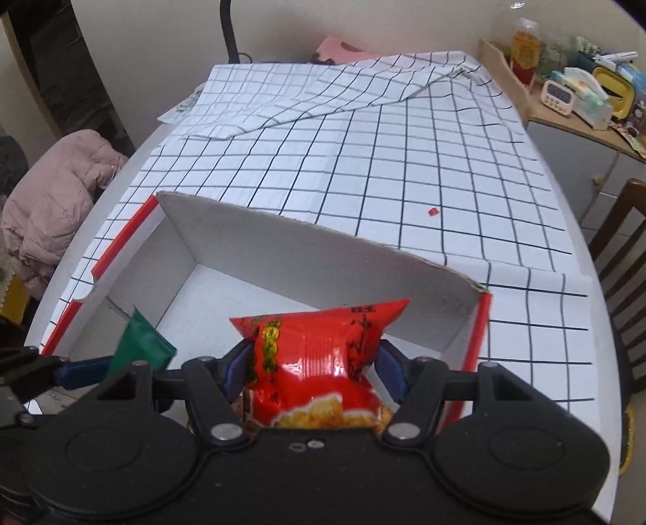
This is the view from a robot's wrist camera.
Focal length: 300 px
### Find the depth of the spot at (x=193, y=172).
43.6 cm.

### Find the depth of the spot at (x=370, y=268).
19.7 cm.

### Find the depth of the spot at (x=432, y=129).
43.2 cm.

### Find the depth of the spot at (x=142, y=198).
42.3 cm.

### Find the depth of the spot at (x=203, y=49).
67.4 cm.

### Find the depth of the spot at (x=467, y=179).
36.0 cm.

